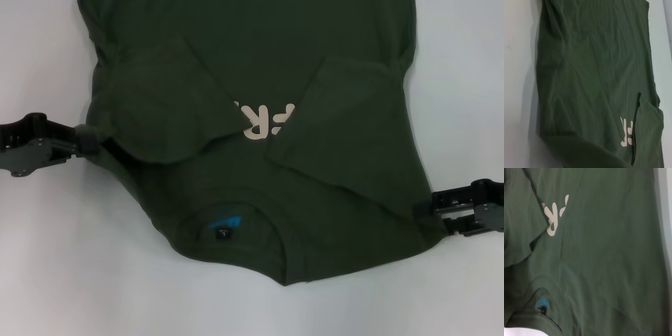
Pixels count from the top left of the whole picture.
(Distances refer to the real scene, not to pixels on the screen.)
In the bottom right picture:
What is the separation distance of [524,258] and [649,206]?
11.54 inches

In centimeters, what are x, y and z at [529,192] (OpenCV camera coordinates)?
(-10.7, -11.0, 39.3)

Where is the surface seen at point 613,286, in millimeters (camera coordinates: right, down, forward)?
(28, 39, 234)

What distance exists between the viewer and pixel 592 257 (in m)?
0.262

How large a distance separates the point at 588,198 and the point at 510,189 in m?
0.264

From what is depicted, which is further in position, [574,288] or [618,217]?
[574,288]

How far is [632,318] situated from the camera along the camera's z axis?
215mm

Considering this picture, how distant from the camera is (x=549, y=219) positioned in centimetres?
35.0

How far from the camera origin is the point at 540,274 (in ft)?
1.228

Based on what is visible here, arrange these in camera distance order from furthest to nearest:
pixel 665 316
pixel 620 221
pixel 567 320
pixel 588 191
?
pixel 567 320 > pixel 588 191 > pixel 620 221 > pixel 665 316

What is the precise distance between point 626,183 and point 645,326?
0.467 ft

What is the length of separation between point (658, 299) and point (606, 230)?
0.093m

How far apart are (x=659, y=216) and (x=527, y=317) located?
321 mm

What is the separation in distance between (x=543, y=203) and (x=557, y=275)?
0.128 meters

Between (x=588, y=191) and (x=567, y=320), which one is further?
(x=567, y=320)

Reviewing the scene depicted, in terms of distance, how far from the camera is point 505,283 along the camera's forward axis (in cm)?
45.9

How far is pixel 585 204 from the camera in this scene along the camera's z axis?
0.271m

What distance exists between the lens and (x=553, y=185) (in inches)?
13.31

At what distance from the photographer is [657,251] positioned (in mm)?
197

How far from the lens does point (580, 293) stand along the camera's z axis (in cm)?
28.3

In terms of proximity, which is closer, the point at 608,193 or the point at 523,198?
the point at 608,193

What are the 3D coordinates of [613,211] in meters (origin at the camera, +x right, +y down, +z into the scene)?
(0.027, -0.045, 0.232)

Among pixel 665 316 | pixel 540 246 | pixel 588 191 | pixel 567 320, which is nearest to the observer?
pixel 665 316
